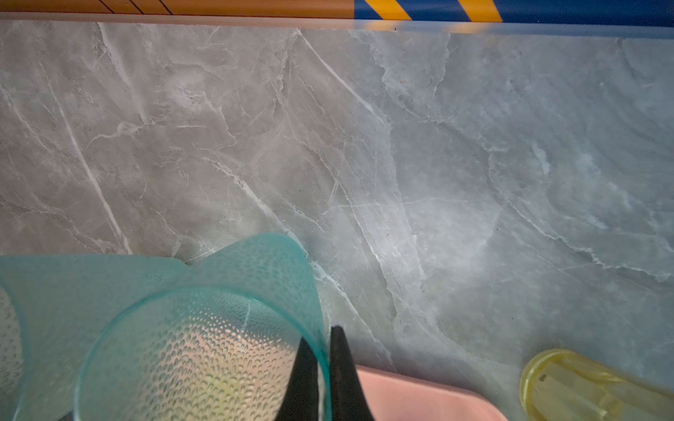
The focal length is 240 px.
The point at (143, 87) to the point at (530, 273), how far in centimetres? Close to 36.8 centimeters.
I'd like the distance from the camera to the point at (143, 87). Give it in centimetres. Its depth is about 22.8 centimeters.
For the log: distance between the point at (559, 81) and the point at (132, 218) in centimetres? Best guess: 37.9 centimeters.
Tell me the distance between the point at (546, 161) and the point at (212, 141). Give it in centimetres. About 27.7 centimeters apart.
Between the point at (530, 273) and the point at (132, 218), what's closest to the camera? The point at (530, 273) is nearer.
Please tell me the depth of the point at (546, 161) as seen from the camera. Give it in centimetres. Looks like 18.3 centimeters.
